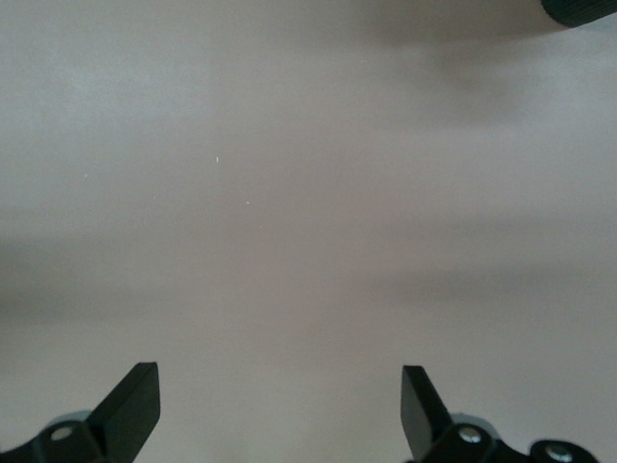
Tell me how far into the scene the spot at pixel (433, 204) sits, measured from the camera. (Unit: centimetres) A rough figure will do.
54 centimeters.
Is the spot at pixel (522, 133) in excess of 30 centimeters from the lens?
Yes.
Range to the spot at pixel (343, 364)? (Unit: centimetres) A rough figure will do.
59 centimeters.
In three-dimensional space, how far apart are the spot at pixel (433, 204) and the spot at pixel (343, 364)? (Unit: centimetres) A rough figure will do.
26 centimeters.
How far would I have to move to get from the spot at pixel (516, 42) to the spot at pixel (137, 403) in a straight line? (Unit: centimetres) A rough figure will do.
56 centimeters.
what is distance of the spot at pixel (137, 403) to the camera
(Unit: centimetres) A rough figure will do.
13 centimeters.
